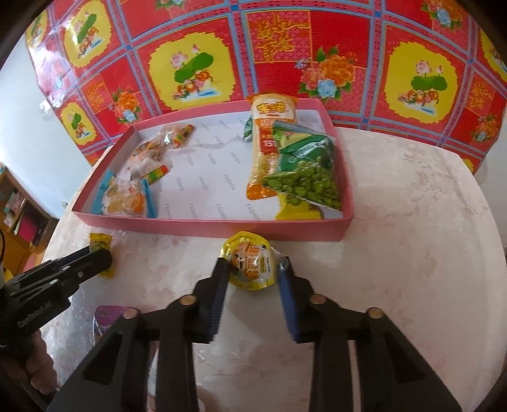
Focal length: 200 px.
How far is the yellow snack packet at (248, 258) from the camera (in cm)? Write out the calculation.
Actual span ≈ 3.7 cm
Opposite edges: (239, 232), (259, 289)
Apparent span = √((259 - 239)² + (289 - 232)²) = 60 px
Distance = focal length · actual span / apparent span = 200 · 3.7 / 60 = 12.3 cm
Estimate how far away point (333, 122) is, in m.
0.217
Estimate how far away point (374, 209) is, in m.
0.141
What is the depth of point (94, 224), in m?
0.171
